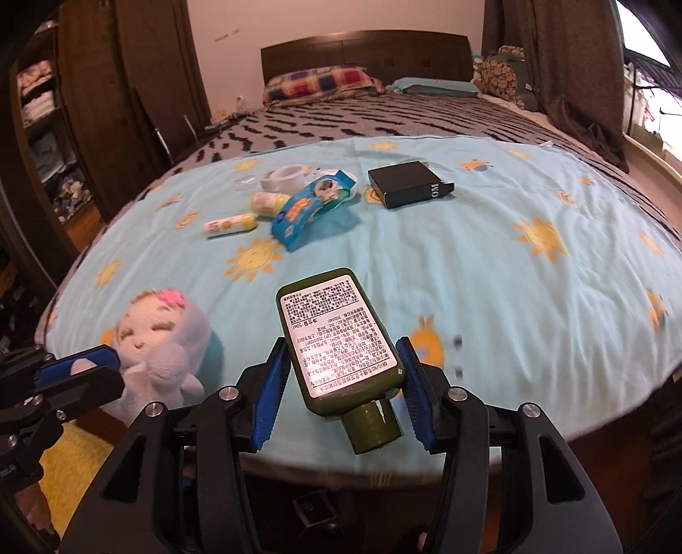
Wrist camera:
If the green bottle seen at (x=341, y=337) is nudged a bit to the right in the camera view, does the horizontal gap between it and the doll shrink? No
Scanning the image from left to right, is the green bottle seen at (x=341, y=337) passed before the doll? No
